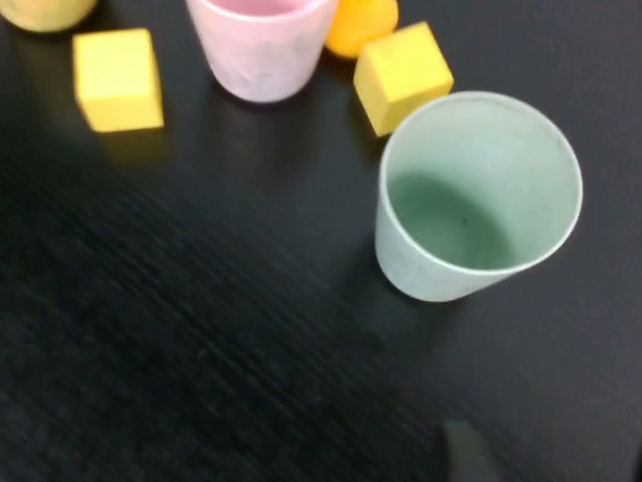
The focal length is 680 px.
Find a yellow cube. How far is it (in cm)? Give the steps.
Pixel: (402, 70)
Endpoints: (359, 97), (443, 58)
Span in pixels = √((443 − 359)² + (97 − 58)²) = 93 px
Physical span ≈ 5.1 cm
Depth = focal length × physical span / span in pixels = 680 × 5.1 / 93 = 37.3 cm
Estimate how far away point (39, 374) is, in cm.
34.0
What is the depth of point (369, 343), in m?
0.355
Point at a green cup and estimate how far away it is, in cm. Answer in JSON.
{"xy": [480, 184], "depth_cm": 35.2}
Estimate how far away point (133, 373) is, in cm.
34.2
